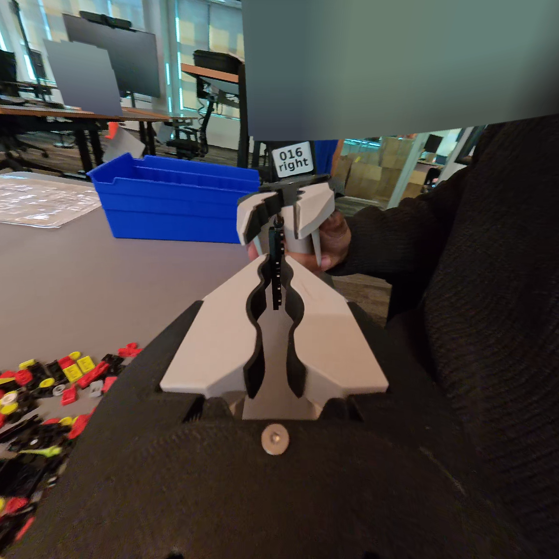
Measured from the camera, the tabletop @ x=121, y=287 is thirty centimetres away.
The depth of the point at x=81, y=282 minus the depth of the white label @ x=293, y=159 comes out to five centimetres.
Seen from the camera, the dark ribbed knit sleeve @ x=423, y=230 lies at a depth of thirty-three centimetres.
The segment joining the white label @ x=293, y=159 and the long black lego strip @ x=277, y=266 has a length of seventeen centimetres.
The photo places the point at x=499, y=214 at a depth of nineteen centimetres.
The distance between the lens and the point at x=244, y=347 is eight centimetres.
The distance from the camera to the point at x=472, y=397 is sixteen centimetres.
